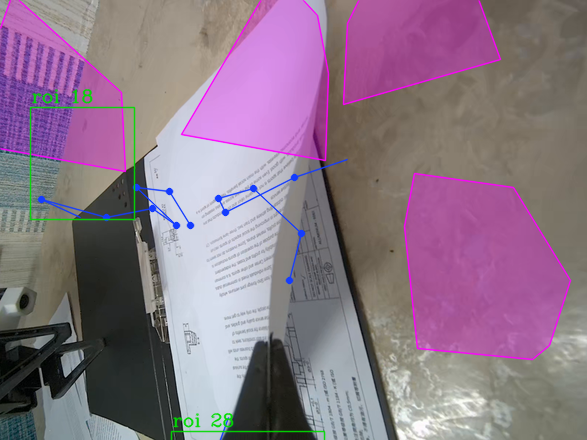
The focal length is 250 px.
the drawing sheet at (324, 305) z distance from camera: 17 centimetres.
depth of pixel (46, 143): 44 centimetres.
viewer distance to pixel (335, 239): 17 centimetres.
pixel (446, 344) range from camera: 14 centimetres.
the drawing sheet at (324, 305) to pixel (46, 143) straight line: 62 centimetres.
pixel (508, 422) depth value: 13 centimetres.
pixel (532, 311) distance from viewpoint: 12 centimetres.
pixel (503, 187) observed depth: 13 centimetres.
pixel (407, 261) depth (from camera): 15 centimetres.
